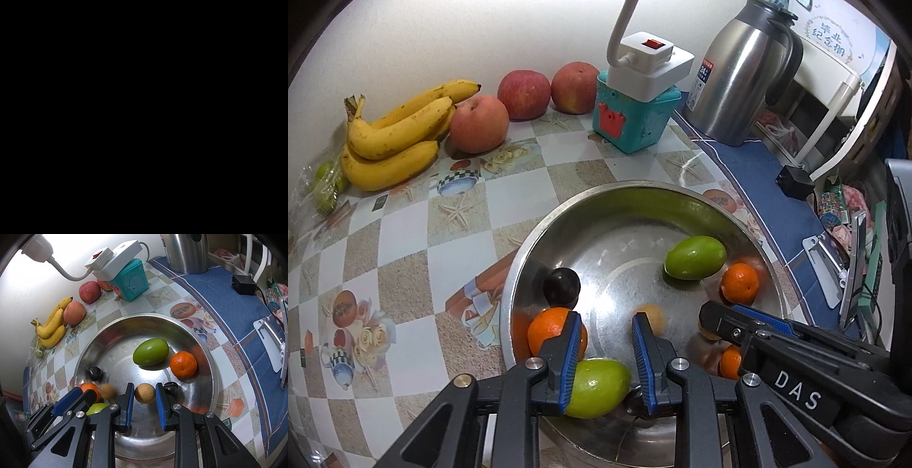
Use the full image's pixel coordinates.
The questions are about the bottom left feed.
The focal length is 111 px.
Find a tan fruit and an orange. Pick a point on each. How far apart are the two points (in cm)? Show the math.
Tan fruit: at (145, 393), depth: about 11.9 cm
Orange: at (183, 364), depth: about 13.0 cm
Offset across the image: about 5.7 cm
Depth offset = 13.0 - 11.9 = 1.1 cm
Distance = sqrt(offset across the image^2 + depth offset^2) = sqrt(5.7^2 + 1.1^2) = 5.8 cm
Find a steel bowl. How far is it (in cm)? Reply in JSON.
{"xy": [212, 378], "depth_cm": 11.1}
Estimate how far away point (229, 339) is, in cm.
14.3
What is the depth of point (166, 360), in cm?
16.9
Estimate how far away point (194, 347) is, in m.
0.137
